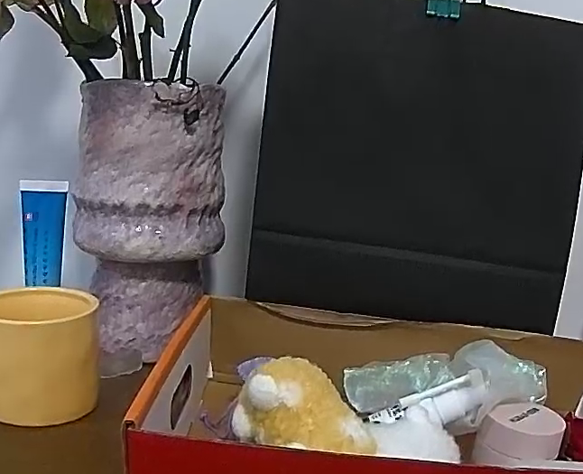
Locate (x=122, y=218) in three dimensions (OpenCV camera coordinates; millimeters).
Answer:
(-136, -17, 532)

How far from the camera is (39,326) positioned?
0.417 m

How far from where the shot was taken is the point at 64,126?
0.656 meters

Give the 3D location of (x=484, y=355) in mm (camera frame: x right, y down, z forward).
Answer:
(122, 72, 410)

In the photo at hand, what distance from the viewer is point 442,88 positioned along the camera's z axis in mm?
502

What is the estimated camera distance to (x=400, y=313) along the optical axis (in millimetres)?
527

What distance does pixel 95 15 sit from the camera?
0.532 m

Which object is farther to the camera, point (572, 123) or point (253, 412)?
point (572, 123)

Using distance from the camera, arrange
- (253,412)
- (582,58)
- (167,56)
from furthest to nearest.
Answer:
(167,56), (582,58), (253,412)

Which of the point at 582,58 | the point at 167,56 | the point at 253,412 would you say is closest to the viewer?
the point at 253,412

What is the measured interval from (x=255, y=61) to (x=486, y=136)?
236 millimetres

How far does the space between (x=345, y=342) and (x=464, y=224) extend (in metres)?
0.131

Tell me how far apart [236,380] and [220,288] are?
0.142 metres

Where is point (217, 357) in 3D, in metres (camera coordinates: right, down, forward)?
(-0.058, 0.095, 0.528)

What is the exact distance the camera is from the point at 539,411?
0.408m

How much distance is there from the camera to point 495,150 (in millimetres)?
502

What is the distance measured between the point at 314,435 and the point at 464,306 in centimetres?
22.8

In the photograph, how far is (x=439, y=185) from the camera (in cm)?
51.1

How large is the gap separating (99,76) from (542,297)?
0.401 meters

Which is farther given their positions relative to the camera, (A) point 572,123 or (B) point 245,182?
(B) point 245,182

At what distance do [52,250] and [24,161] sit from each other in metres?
0.144

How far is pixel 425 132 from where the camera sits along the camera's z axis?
508 mm
